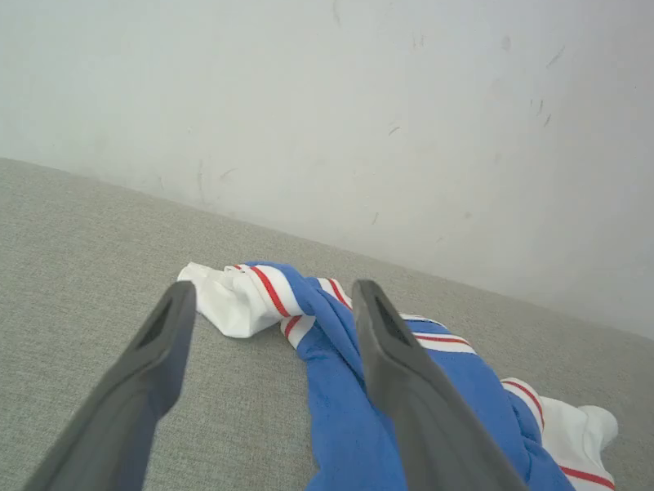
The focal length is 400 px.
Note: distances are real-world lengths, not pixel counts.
Tell me the distance between the point at column 151, row 75 and the point at column 168, row 132. No need to be exact. Answer: Somewhere around 3 in.
camera to the point at column 168, row 132 distance pls
No need to be exact. Answer: Roughly 21 in.
The point at column 643, row 261 from the point at column 401, row 63, distance? No need to be exact. Answer: Looks like 19 in.
More than 30 in between the camera and the point at column 401, row 63? Return a boolean. Answer: false
